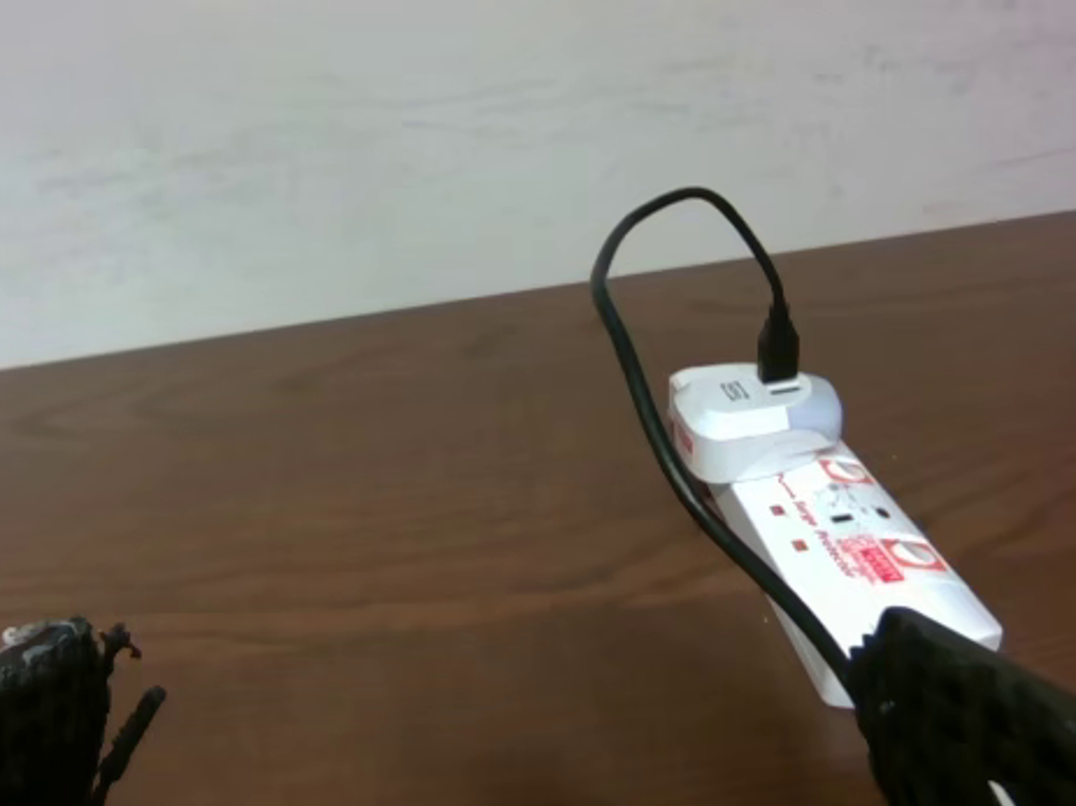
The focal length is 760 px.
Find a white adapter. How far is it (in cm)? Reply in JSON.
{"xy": [751, 428], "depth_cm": 32.5}
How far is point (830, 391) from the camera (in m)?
0.337
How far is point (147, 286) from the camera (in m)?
0.591
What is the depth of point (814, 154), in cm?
56.3
